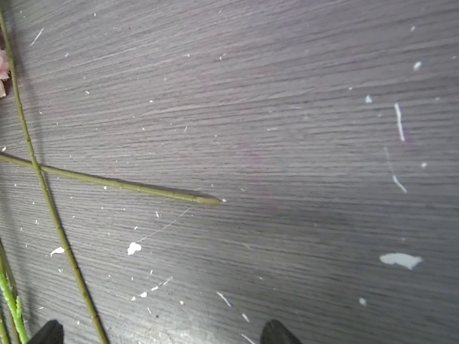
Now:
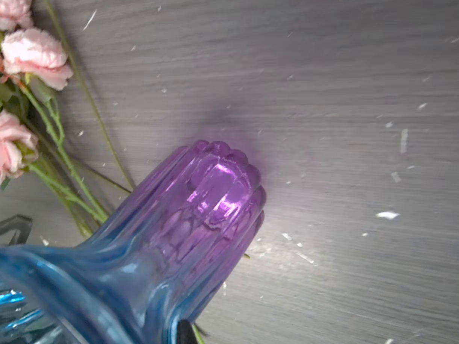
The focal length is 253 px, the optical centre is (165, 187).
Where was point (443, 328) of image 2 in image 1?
out of view
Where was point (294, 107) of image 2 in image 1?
[229, 91]
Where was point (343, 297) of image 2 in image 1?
out of view
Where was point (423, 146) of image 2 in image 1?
[438, 126]
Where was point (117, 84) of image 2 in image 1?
[46, 91]
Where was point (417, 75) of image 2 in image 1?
[397, 25]
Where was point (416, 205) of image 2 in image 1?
[456, 239]
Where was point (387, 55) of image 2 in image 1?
[345, 9]
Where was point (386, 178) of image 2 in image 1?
[383, 186]
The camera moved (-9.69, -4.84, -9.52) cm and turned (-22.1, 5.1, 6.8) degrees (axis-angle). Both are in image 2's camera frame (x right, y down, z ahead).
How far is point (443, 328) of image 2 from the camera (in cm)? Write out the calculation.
Match in image 1: out of view, so can't triangulate
Depth by eye ≈ 21.3 cm
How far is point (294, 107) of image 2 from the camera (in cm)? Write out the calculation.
Match in image 1: (229, 91)
Lens distortion: small, but non-square pixels can throw off triangulation
Depth by eye ≈ 22.1 cm
